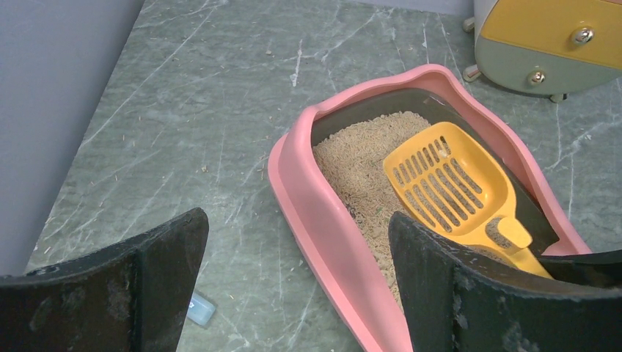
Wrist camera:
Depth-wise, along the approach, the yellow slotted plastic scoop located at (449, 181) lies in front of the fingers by 118 mm.
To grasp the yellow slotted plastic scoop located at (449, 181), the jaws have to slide right.
